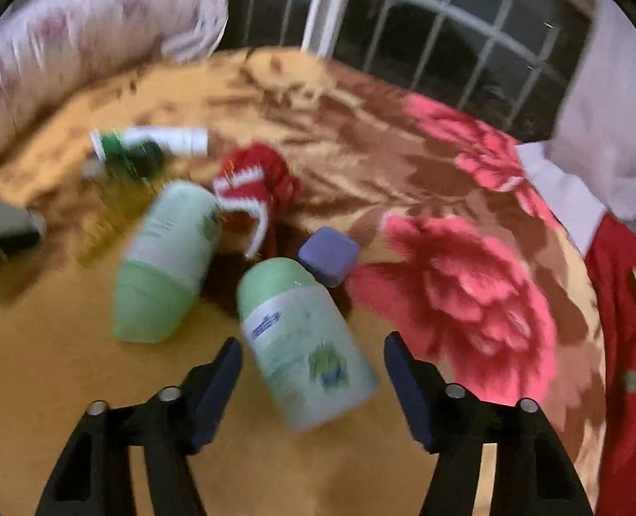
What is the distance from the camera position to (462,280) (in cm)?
18.6

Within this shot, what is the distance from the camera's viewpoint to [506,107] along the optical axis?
39.6cm

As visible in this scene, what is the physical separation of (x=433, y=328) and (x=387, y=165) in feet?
0.563

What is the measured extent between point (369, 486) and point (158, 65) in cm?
66.1

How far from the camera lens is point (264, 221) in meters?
0.136

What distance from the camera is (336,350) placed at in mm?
103

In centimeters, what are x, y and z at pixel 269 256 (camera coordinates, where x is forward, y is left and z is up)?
(16.5, 3.0, 0.1)

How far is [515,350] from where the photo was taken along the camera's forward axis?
160 mm

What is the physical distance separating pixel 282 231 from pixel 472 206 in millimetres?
203

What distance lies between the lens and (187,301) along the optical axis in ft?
0.395

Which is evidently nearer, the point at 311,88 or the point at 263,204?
the point at 263,204

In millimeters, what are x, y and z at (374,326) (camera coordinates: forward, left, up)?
(157, -34, -41)

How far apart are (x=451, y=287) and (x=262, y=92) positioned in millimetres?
328

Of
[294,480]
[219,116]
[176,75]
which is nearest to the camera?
[294,480]

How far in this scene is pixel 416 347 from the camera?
0.500 ft

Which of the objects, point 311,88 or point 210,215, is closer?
point 210,215

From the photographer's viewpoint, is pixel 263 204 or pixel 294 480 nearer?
pixel 294 480

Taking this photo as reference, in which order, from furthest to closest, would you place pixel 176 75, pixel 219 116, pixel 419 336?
pixel 176 75, pixel 219 116, pixel 419 336

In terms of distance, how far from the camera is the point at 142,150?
0.167 metres

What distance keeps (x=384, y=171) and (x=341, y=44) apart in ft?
1.447

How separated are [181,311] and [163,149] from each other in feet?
0.499

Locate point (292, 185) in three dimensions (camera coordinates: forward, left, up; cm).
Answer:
(16.2, 1.6, 4.5)

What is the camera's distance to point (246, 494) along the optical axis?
0.270 ft
